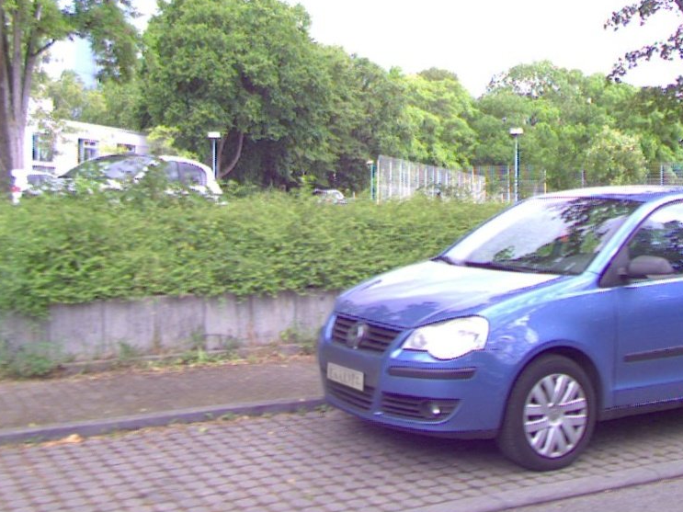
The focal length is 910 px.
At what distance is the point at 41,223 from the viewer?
728cm

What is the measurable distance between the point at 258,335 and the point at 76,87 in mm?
38962

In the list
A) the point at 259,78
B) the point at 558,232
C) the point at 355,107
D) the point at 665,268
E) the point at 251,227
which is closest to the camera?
the point at 665,268

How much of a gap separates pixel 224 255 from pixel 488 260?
3077 mm

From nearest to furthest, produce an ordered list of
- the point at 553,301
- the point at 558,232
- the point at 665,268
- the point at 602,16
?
1. the point at 553,301
2. the point at 665,268
3. the point at 558,232
4. the point at 602,16

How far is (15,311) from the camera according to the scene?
21.7 feet

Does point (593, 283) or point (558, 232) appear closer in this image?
point (593, 283)

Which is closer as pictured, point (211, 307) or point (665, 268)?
point (665, 268)

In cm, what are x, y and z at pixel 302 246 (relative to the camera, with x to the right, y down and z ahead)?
(-34, -8, 797)

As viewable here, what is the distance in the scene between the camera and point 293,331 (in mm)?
7724

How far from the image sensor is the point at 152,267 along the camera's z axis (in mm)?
7272

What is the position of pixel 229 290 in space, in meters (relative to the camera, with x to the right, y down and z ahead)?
(-0.92, 0.27, 7.44)

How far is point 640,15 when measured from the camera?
39.9 feet

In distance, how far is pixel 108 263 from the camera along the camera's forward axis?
7.09 metres

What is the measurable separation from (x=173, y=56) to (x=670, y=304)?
173ft

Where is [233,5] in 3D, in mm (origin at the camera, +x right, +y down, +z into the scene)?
(-7029, -15695, 57853)

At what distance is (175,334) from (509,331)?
3.35 metres

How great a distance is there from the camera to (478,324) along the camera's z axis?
4.59m

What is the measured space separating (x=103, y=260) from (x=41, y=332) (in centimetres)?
73

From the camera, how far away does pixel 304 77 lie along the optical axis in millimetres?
59366

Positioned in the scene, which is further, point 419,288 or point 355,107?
point 355,107

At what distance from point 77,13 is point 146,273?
27164 millimetres

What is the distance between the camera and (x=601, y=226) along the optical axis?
510 centimetres
